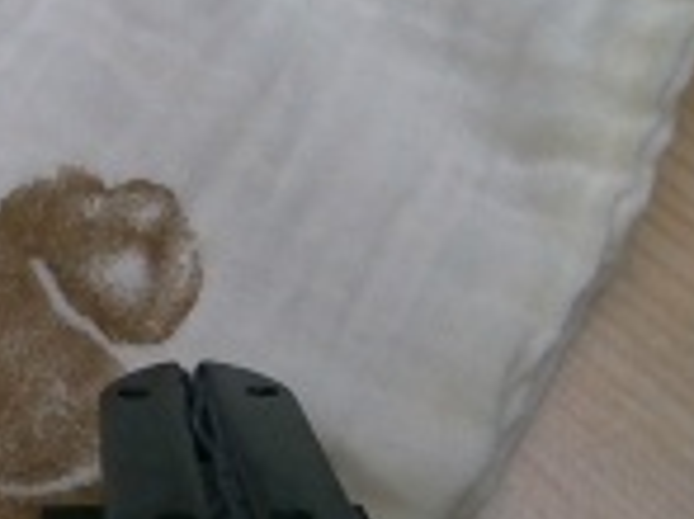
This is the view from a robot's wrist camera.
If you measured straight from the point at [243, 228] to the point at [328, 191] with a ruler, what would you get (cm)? 1.0 centimetres
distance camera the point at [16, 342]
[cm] 9.9 centimetres
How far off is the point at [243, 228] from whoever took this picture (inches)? 4.4 inches
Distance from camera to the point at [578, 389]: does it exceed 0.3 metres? no
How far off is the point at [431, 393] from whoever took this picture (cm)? 10.1 centimetres
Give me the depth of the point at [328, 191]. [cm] 11.5 centimetres
